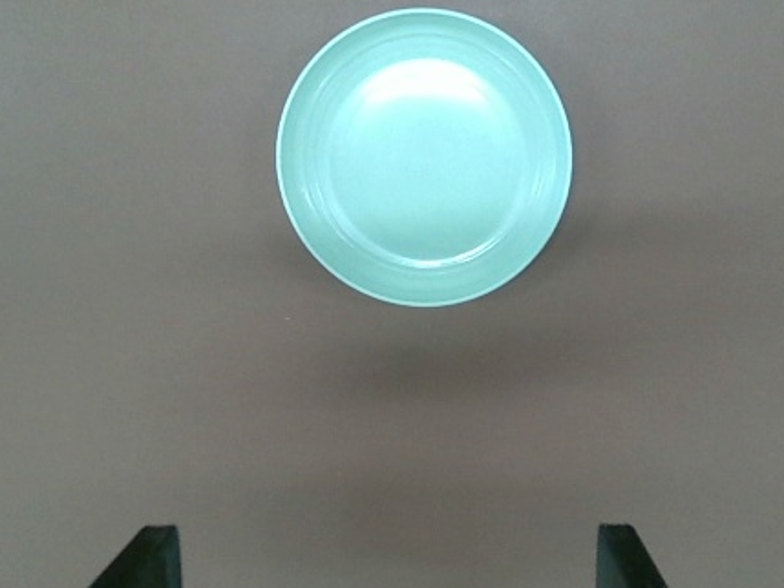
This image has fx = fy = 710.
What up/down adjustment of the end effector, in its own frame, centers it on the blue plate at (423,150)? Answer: 0.117 meters up
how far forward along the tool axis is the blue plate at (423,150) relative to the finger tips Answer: 0.336 meters
